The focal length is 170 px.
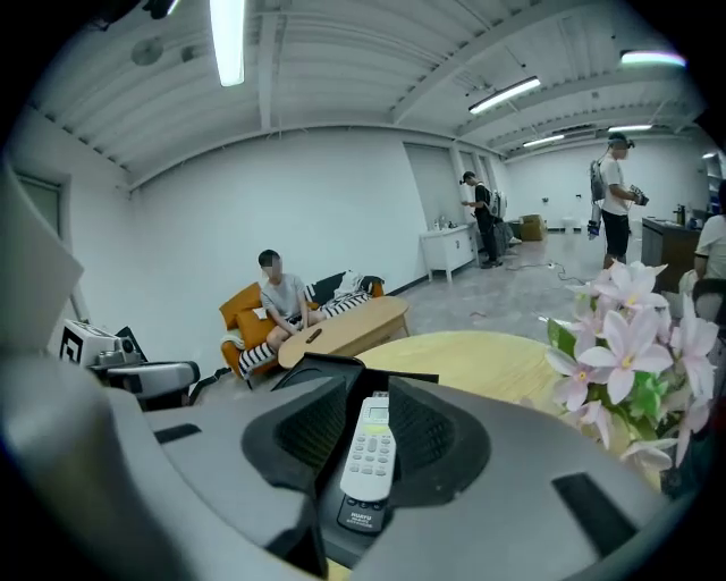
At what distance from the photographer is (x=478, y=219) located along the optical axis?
2504 mm

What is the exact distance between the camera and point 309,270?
7.012 feet

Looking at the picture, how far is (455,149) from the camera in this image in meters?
2.915

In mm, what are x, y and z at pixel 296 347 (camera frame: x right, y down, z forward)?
(-469, 377, 1097)

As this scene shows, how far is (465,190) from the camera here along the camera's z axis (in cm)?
314.0

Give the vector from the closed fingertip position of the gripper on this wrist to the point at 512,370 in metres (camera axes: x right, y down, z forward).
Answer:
(0.259, 0.081, 0.119)

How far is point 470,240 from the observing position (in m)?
2.721

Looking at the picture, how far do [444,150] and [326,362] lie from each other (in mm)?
4583

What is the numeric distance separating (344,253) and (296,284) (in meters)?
0.915

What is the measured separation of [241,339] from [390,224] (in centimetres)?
246.8

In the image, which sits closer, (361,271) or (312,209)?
(312,209)

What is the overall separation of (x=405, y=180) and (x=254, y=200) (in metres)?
2.303

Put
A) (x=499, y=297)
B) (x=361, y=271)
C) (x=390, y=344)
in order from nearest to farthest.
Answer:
(x=390, y=344) < (x=499, y=297) < (x=361, y=271)

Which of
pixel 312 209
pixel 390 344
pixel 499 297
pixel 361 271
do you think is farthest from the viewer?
pixel 361 271

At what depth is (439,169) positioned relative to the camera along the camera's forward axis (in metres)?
2.934

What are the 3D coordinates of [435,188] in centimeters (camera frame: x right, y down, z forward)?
(136.3, -203.1, 292.4)

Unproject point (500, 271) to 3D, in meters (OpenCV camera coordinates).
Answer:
(2.178, -0.337, 2.331)

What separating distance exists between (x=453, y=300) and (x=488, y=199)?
5.868ft

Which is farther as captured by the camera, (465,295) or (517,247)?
(517,247)

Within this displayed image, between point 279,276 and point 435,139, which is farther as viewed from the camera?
point 435,139

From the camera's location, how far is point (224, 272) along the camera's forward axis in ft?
5.553

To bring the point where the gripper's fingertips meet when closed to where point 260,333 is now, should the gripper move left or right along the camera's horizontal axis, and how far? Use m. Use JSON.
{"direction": "left", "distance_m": 0.996}

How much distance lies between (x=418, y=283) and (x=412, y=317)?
1.119 meters

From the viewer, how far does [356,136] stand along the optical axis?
2.083m

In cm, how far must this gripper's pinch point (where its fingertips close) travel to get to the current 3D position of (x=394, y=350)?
29.9

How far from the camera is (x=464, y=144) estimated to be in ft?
9.930

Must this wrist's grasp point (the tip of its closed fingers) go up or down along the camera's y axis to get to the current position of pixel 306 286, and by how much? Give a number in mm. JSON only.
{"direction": "up", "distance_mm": 130}
